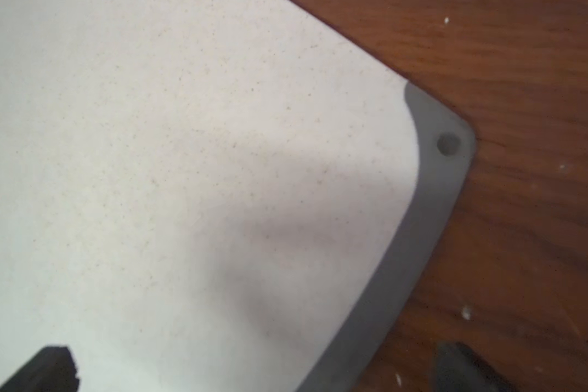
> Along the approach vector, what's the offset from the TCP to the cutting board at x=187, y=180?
Estimated 7.6 centimeters.
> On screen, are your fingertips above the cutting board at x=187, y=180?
No.
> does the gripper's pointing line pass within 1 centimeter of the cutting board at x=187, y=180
No
